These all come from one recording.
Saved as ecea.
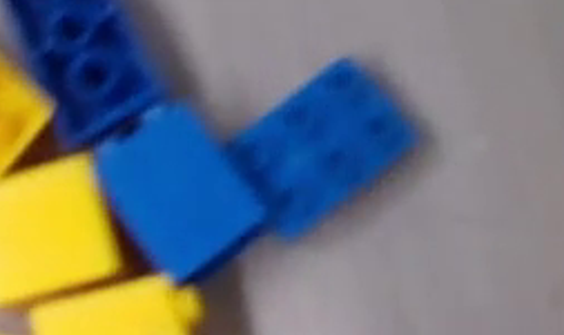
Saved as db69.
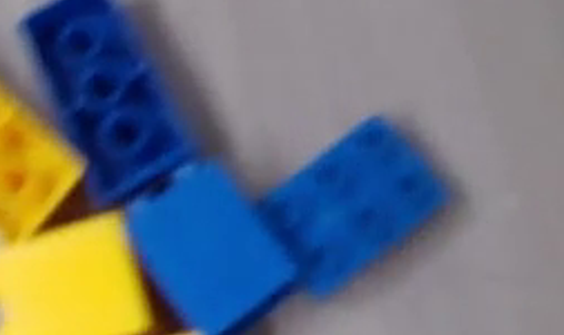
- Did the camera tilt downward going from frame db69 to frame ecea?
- Yes.
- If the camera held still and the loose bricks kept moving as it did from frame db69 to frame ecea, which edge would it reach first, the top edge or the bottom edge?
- The top edge.
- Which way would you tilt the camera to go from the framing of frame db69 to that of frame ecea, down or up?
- Down.
